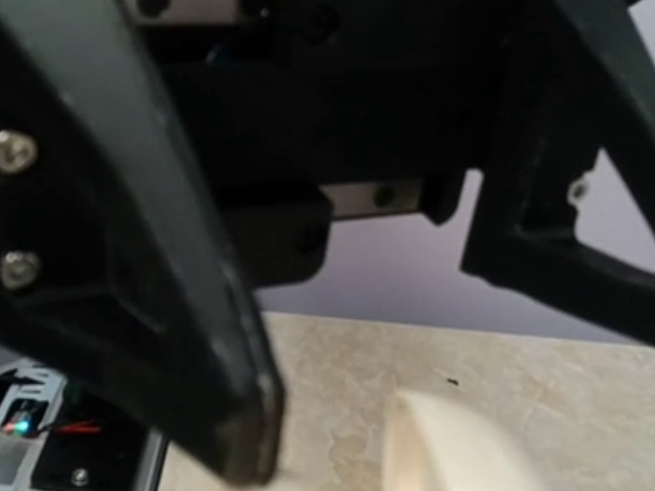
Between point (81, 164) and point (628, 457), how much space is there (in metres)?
0.620

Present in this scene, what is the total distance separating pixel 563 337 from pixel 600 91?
2.397 feet

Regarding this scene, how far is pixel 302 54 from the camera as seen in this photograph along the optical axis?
147 mm

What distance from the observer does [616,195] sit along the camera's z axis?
30.47 inches

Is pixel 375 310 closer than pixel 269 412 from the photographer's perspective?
No

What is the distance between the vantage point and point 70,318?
0.123 metres

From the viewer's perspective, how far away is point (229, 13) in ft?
0.491

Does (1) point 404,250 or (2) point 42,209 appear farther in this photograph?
(1) point 404,250

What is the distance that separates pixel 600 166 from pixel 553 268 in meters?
0.637

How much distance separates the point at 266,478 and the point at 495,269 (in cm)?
10.5

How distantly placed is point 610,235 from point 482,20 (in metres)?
0.679

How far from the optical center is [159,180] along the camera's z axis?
9.3 cm

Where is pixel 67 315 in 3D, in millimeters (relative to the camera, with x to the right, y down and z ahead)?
(-40, 11, 124)

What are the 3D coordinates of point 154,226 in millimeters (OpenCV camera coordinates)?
(-19, -2, 90)

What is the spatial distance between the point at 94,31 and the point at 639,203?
0.094 meters

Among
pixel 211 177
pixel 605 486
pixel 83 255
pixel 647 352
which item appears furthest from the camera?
pixel 647 352

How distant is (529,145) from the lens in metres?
0.167

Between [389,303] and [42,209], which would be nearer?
[42,209]

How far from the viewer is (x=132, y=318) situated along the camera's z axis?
4.87 inches

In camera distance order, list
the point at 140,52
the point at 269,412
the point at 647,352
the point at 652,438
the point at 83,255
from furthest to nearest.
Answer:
the point at 647,352, the point at 652,438, the point at 83,255, the point at 140,52, the point at 269,412

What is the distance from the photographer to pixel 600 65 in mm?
146

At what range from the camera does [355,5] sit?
0.478 feet

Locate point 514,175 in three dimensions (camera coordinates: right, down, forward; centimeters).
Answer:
(3.9, -1.5, 17.1)
